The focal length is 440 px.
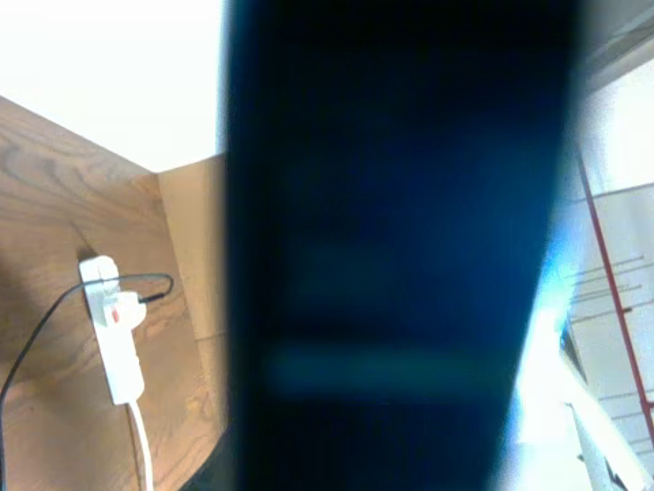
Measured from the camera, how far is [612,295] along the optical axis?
124.99 inches

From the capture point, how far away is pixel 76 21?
16.89 inches

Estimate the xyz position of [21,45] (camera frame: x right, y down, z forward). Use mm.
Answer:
(-316, -206, 438)

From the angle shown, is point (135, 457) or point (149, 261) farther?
point (149, 261)

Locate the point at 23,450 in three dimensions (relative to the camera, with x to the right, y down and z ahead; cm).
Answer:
(-29.6, 20.1, 41.4)

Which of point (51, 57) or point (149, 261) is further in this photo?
point (149, 261)

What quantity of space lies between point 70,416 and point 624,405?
12.020ft

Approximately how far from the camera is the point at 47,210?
21.74 inches

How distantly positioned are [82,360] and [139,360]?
16.3 centimetres

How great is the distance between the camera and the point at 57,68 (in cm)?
49.9

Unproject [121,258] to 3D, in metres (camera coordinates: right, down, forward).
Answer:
(-0.354, 0.022, 0.746)

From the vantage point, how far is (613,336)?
3.185m

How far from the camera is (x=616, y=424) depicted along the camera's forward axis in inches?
123.32

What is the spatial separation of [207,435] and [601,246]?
3134 millimetres

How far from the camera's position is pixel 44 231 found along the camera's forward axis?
1.764ft

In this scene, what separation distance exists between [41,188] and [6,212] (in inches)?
3.50

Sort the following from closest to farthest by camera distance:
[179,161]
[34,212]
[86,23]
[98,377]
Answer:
1. [86,23]
2. [34,212]
3. [98,377]
4. [179,161]

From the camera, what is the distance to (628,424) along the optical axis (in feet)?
10.268

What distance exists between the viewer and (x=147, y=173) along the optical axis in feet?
3.231

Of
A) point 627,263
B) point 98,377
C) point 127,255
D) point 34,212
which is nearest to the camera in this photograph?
point 34,212

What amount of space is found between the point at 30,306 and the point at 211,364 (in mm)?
650

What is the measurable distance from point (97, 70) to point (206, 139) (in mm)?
387

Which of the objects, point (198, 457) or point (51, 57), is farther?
point (198, 457)
